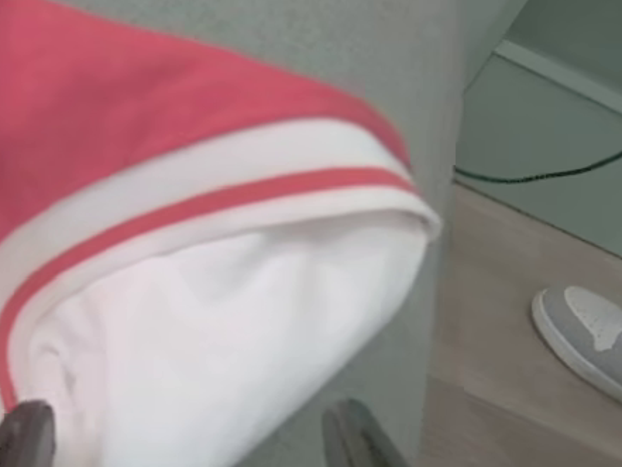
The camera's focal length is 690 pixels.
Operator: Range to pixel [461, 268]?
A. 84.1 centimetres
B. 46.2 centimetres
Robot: A
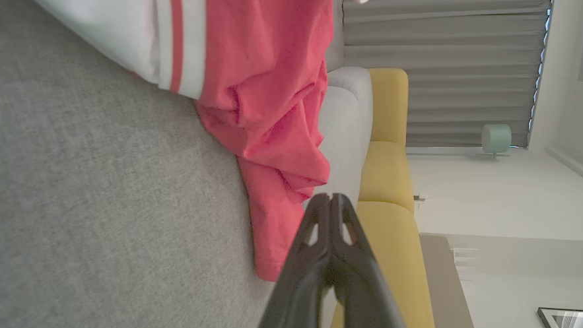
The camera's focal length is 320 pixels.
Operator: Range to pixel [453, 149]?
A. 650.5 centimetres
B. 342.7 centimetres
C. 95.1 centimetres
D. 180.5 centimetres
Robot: B
